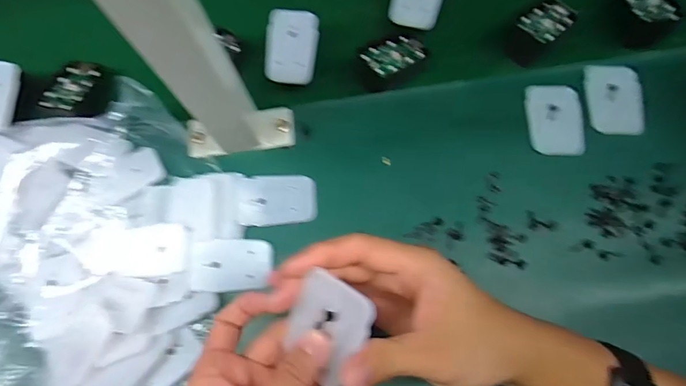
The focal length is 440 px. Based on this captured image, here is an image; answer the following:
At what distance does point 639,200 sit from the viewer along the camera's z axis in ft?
1.311

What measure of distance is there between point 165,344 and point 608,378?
12.63 inches

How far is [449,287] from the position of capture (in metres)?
0.254

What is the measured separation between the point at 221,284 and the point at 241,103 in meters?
0.166

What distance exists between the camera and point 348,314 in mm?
234

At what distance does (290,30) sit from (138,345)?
31.3cm

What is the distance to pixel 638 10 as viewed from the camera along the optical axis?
0.425 metres

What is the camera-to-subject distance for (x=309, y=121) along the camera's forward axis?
0.433 m

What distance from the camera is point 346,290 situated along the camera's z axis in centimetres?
23.3

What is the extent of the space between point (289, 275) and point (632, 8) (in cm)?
41.7

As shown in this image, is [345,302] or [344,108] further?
[344,108]

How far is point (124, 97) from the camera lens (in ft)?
1.297

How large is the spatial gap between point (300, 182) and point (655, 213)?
1.046ft

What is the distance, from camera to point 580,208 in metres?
0.384

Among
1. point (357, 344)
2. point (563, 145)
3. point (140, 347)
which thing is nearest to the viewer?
point (357, 344)

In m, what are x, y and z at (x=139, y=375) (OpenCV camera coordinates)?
(-0.162, 0.146, 0.348)

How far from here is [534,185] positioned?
0.389 metres

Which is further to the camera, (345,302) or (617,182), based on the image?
(617,182)

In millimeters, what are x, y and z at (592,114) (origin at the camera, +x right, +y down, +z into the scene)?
(240, -75, 420)

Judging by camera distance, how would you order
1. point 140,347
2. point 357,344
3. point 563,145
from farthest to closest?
1. point 563,145
2. point 140,347
3. point 357,344

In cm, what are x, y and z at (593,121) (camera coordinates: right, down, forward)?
(23.9, -6.9, 41.6)

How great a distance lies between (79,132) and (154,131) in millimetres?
74

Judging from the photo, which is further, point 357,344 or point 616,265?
point 616,265
